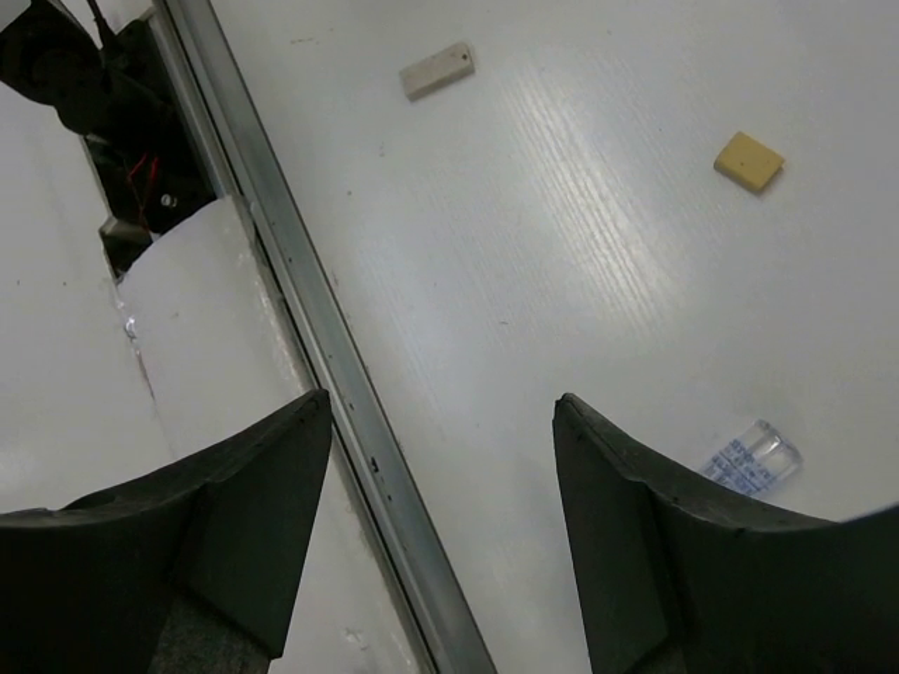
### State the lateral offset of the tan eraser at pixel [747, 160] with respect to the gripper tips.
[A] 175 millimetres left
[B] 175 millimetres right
[B]

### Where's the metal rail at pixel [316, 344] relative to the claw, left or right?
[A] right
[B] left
[B]

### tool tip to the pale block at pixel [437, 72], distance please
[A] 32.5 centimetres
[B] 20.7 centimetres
[A]

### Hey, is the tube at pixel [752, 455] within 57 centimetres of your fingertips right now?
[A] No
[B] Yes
[B]

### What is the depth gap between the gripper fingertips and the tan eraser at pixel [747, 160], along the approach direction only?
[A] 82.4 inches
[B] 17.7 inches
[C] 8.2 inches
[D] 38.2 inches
[C]

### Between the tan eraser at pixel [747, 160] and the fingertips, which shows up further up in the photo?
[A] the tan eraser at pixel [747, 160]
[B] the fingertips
[A]

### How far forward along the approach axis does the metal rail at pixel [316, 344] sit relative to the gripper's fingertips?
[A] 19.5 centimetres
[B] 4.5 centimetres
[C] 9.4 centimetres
[A]

